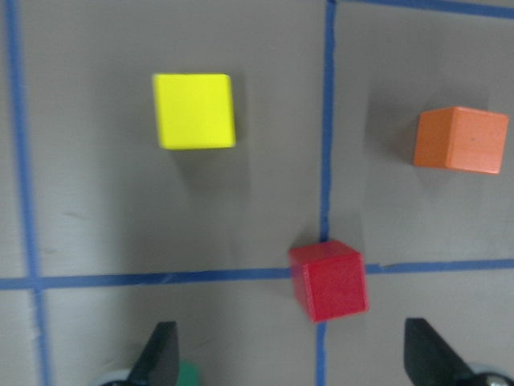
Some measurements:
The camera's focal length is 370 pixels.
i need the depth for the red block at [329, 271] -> Approx. 0.285 metres.
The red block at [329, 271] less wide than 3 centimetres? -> No.
